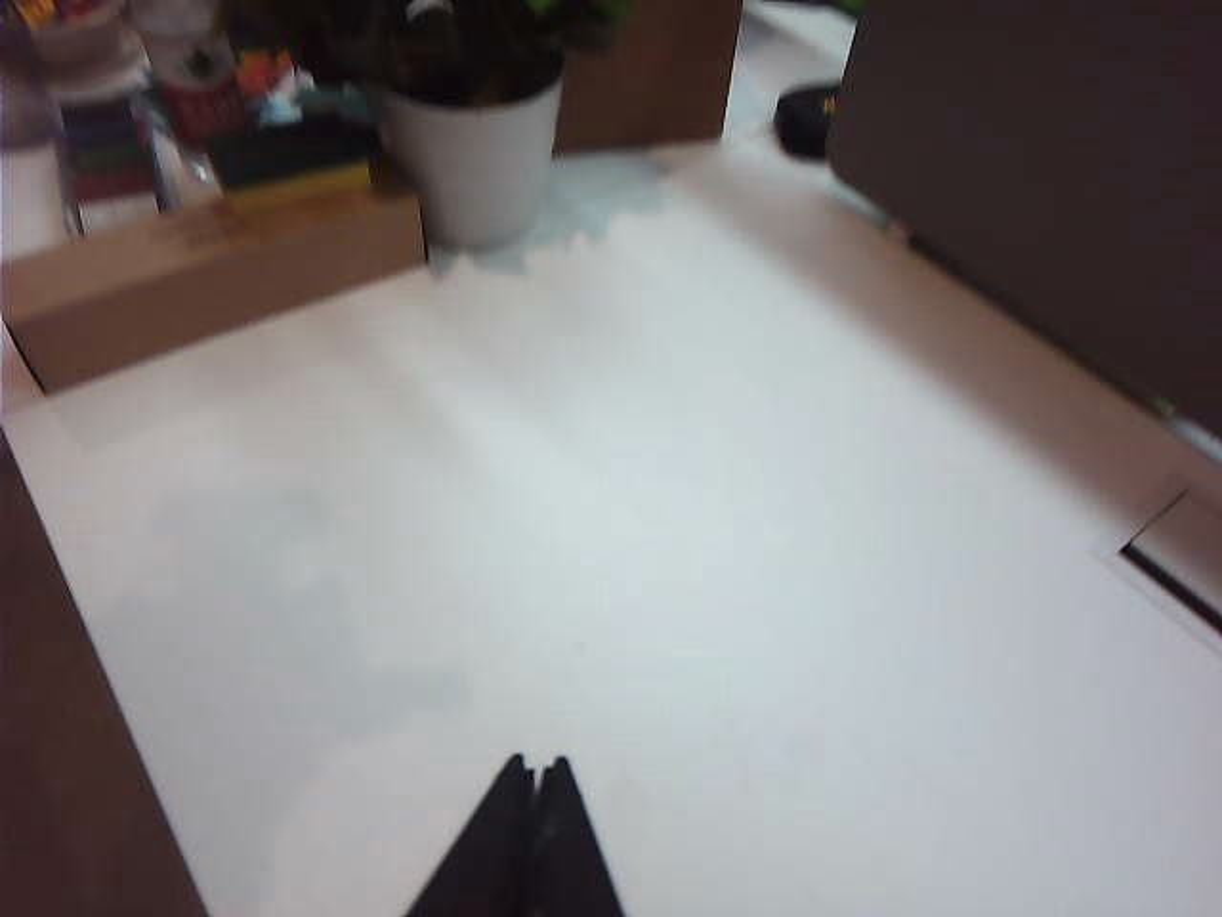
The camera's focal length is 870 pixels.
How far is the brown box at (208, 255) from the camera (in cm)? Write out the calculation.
Real size ≈ 8.9 cm
Edges: (194, 209), (232, 328)
Size in the image = √((232 - 194)² + (328 - 209)²) = 125 px
Distance = focal length × real size / size in the image = 870 × 8.9 / 125 = 61.9 cm
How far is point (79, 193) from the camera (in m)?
0.71
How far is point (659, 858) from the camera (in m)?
0.43
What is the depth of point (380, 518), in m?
0.56
